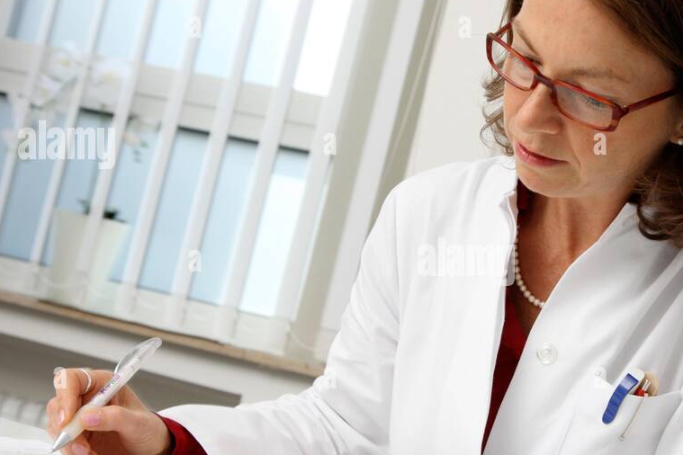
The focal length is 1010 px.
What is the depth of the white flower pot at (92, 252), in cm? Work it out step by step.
Edge pixels: (87, 213), (72, 305)
Physical size: about 23.6 cm
Size in pixels = sqrt((87 - 72)^2 + (305 - 213)^2) = 93 px
Distance from the camera = focal length * physical size / size in pixels = 1010 * 23.6 / 93 = 256.3 cm
